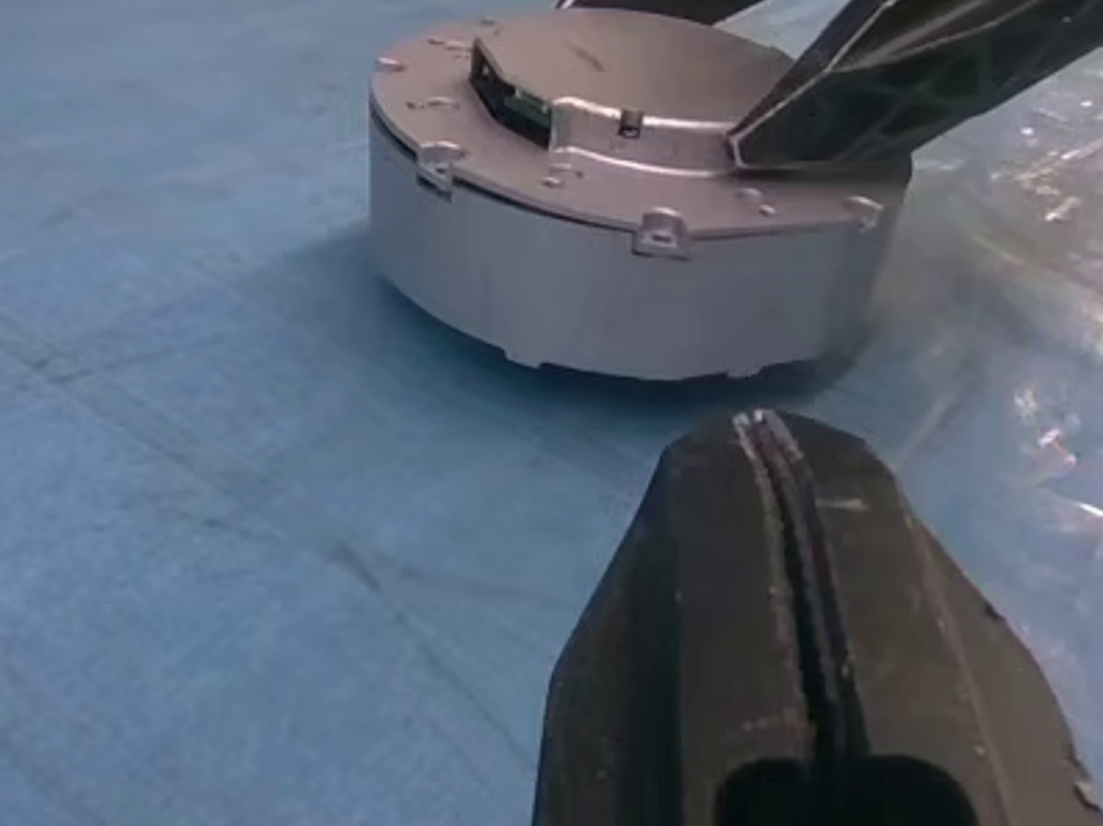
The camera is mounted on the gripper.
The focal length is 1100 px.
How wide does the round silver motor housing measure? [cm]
8.1
